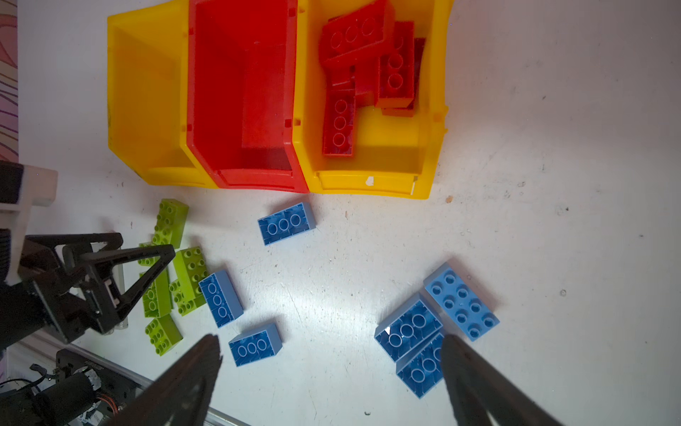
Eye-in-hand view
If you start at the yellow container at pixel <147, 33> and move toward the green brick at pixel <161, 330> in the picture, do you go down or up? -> down
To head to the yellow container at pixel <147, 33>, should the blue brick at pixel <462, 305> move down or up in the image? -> up
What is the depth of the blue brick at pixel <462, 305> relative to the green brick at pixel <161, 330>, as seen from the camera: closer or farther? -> closer
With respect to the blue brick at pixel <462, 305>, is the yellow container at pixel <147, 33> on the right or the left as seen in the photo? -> left
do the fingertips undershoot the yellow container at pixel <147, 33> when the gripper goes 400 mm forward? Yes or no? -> no
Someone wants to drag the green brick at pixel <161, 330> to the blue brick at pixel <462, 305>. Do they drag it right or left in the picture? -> right
